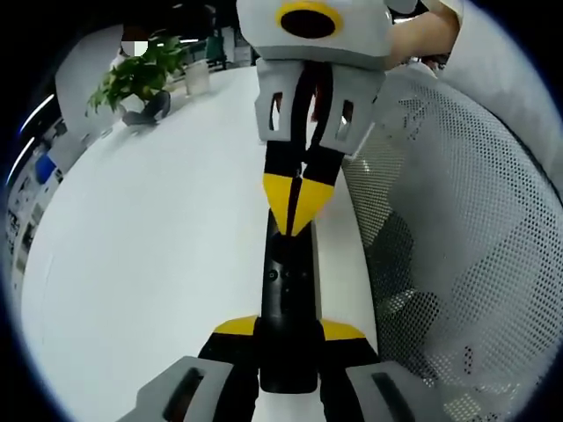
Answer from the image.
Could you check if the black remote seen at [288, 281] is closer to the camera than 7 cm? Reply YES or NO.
NO

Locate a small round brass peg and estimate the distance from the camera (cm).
I can't see the small round brass peg here.

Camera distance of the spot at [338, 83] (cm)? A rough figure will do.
9 cm

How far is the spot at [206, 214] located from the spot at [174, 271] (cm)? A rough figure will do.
7 cm

